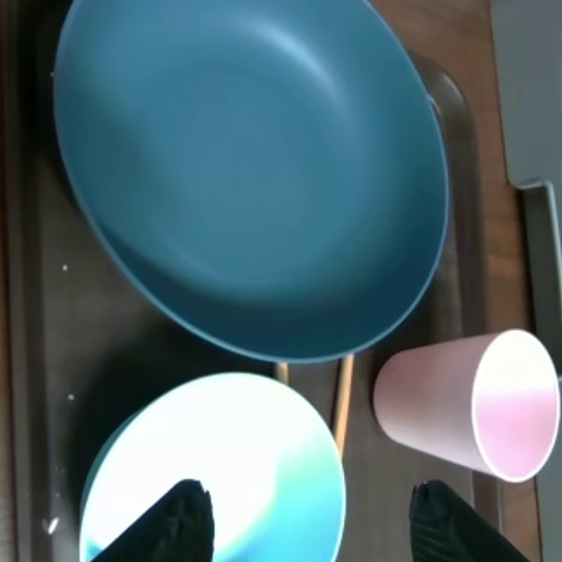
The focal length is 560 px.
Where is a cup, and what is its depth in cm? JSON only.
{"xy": [467, 403], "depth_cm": 26.6}
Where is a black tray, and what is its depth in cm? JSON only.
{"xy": [102, 353], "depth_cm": 24.8}
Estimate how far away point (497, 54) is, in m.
0.446
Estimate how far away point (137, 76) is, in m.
0.259
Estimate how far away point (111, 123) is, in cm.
24.9
